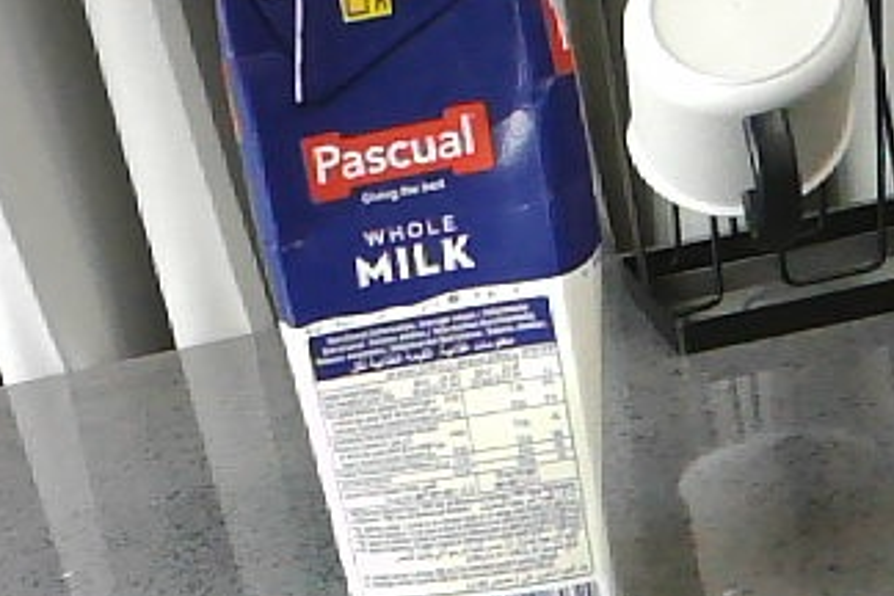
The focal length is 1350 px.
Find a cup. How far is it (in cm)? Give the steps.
Position in the image: (746, 9)
Opposite edges: (627, 64), (852, 89)
Size in the image = sqrt((852 - 627)^2 + (89 - 64)^2) = 226 px
Real size: about 8.7 cm
Depth = focal length * real size / size in the image = 1350 * 8.7 / 226 = 52.0 cm
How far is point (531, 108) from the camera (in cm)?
32.5
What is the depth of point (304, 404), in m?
0.36
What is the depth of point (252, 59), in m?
0.33
